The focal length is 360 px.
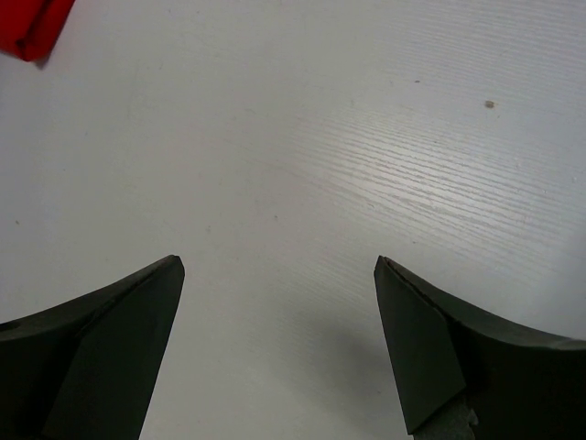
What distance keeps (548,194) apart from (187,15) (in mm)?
357

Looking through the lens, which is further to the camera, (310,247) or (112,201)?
(112,201)

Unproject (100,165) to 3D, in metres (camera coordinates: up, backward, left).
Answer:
(0.066, -0.393, 0.213)

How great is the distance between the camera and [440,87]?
0.27 m

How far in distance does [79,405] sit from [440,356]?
0.276 ft

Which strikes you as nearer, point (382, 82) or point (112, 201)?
point (382, 82)

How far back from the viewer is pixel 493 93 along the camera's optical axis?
0.836 ft

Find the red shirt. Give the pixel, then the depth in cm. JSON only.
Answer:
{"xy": [32, 24], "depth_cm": 40.4}

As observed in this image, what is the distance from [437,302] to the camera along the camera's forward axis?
9.5 cm

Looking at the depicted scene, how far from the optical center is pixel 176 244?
35.2 centimetres

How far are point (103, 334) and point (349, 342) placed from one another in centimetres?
22.9

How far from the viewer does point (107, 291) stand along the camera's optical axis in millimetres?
101

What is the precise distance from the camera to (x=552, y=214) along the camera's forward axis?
23.9 centimetres

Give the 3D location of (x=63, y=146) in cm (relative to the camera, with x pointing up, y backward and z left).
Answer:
(9.3, -41.7, 27.0)

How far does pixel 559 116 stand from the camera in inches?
9.43

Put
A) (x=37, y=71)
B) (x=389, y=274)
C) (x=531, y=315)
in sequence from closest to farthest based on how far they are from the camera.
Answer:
(x=389, y=274) < (x=531, y=315) < (x=37, y=71)

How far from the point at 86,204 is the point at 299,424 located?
12.62 inches

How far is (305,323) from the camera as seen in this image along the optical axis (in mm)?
301
